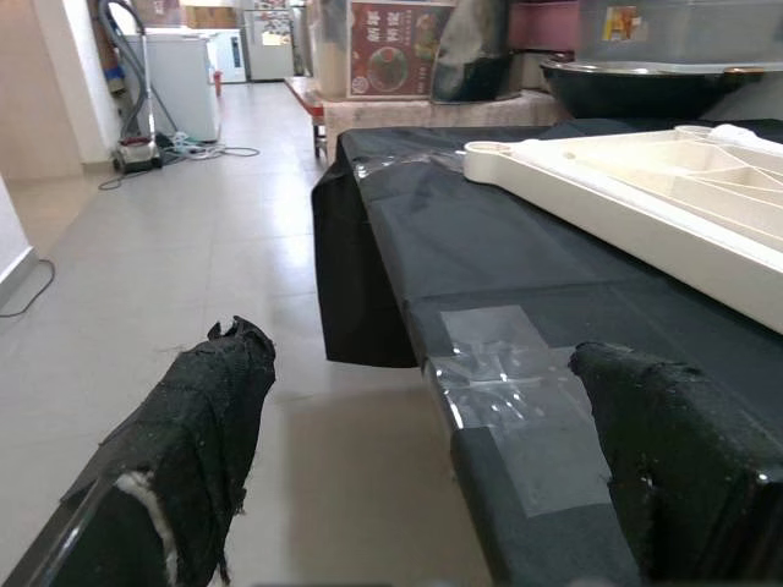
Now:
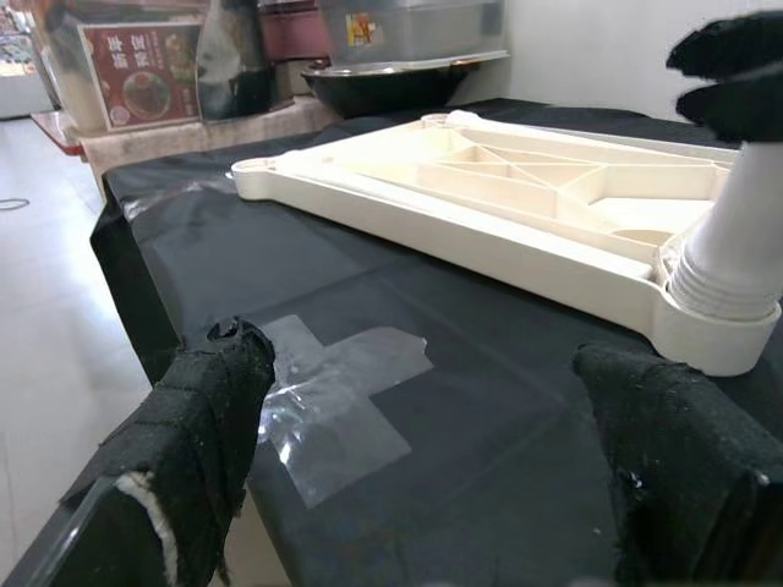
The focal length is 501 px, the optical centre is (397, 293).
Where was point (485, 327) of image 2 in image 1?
[753, 380]
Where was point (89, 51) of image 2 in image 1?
[351, 24]
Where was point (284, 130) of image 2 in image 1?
[505, 120]
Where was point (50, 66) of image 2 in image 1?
[314, 35]
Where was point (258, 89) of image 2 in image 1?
[491, 77]
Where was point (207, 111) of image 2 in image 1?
[437, 92]
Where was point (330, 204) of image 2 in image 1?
[565, 201]
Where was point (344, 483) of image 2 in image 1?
[572, 508]
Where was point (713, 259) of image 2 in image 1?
out of view
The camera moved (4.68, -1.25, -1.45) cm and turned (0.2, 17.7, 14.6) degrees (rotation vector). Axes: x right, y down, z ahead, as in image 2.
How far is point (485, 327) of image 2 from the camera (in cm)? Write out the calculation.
Match in image 1: (753, 380)
Lens distortion: small
Corrected for the turn = (753, 380) rotated by (-0.2, -17.7, -14.6) degrees = (567, 308)
Shift in x = 567 - 485 = 82 px
Pixels from centre = 567 - 397 = 170 px
Depth = (focal length × move right - pixels from centre × move ahead) / shift = (501 × 4.68 - 170 × (-1.45)) / 82 = (2344.68 - (-246.5)) / 82 = 2591.18 / 82 = 31.6 cm
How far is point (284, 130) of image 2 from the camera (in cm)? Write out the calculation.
Match in image 1: (505, 120)
Lens distortion: small
Corrected for the turn = (505, 120) rotated by (-0.2, -17.7, -14.6) degrees = (304, 121)
Shift in x = 304 - 284 = 20 px
Pixels from centre = 304 - 397 = -93 px
Depth = (focal length × move right - pixels from centre × move ahead) / shift = (501 × 4.68 - (-93) × (-1.45)) / 20 = (2344.68 - 134.85) / 20 = 2209.83 / 20 = 110.5 cm
